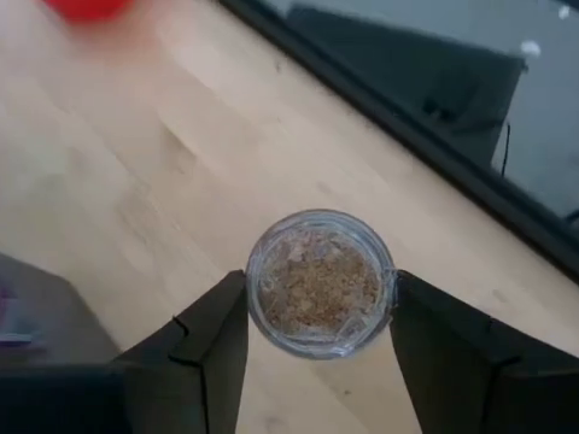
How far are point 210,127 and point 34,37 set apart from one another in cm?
21.9

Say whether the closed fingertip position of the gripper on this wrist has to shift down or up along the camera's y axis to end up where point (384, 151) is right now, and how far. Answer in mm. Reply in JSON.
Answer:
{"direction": "up", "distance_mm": 68}

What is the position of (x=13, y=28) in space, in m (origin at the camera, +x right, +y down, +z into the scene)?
(-0.276, -0.189, 0.380)

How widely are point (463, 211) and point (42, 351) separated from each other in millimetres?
301

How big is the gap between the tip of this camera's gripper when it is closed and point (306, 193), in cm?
18.4

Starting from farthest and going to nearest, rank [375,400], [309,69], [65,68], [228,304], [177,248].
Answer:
[65,68] > [309,69] > [177,248] > [375,400] > [228,304]

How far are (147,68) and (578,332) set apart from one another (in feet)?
1.24

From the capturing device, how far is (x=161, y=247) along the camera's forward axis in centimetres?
29.2

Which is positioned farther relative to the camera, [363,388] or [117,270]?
[117,270]

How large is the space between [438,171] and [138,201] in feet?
0.75

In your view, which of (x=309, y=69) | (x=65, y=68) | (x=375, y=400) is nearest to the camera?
(x=375, y=400)

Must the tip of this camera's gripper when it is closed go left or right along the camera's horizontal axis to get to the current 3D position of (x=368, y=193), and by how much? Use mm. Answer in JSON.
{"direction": "right", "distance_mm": 49}

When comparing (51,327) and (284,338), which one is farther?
(51,327)

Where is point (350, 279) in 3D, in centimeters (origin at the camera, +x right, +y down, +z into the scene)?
(1.5, 1.5, 9.6)

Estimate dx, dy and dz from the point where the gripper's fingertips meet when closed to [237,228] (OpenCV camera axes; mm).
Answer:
(-47, -11, 179)

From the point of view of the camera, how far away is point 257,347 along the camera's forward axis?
10.29 inches

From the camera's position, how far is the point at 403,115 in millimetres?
283

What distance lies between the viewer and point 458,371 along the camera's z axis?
7.0 cm

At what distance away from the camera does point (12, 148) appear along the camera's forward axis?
337 millimetres

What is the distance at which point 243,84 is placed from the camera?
1.071ft

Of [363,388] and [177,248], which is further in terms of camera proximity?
[177,248]

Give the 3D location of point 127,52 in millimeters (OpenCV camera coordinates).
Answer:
(-150, -152, 354)

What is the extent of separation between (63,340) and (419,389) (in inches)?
10.40

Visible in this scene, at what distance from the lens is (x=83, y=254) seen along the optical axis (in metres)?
0.30

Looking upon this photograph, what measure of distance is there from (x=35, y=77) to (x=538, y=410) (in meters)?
0.44

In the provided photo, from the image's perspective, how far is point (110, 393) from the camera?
34 mm

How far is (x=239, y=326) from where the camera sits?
83 mm
